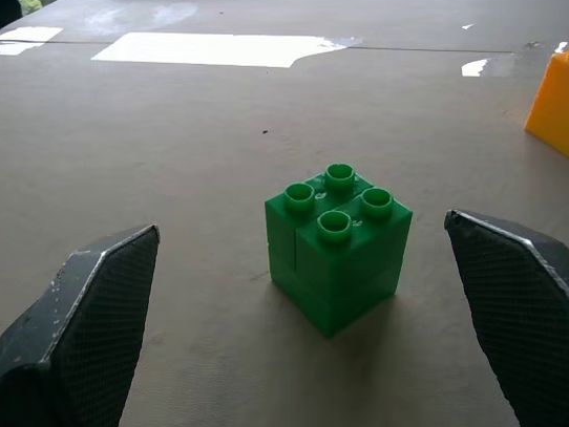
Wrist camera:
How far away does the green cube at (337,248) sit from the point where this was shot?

The depth of the green cube at (337,248) is 11.3 centimeters.

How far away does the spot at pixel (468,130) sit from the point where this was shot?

The depth of the spot at pixel (468,130) is 21.4 centimeters.

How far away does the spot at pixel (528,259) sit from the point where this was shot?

The depth of the spot at pixel (528,259) is 7.3 centimeters.

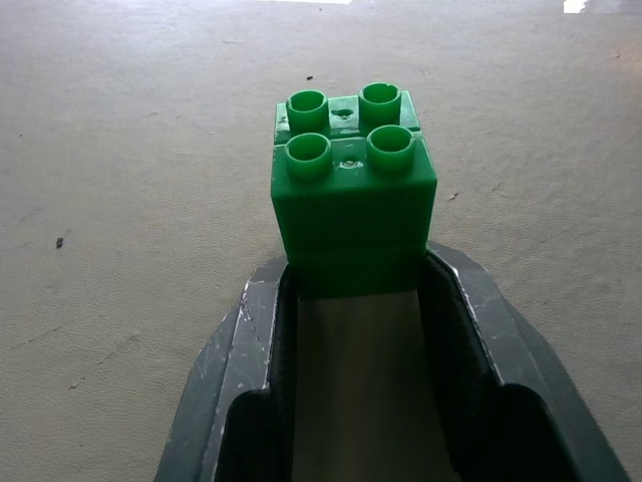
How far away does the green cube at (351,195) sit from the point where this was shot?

The depth of the green cube at (351,195) is 7.5 centimeters.

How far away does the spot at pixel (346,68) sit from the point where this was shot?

The depth of the spot at pixel (346,68) is 17.4 centimeters.

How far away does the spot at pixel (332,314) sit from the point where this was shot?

The depth of the spot at pixel (332,314) is 9.7 centimeters.

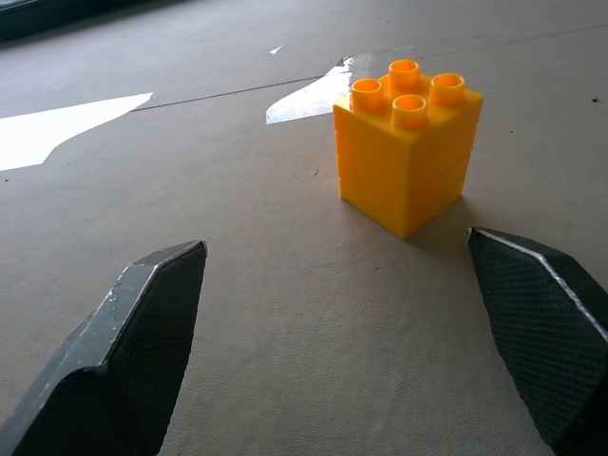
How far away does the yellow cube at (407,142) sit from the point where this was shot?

The depth of the yellow cube at (407,142) is 10.3 centimeters.

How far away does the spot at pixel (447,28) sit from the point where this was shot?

The depth of the spot at pixel (447,28) is 23.9 centimeters.

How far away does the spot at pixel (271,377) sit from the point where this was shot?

The depth of the spot at pixel (271,377) is 9.6 centimeters.

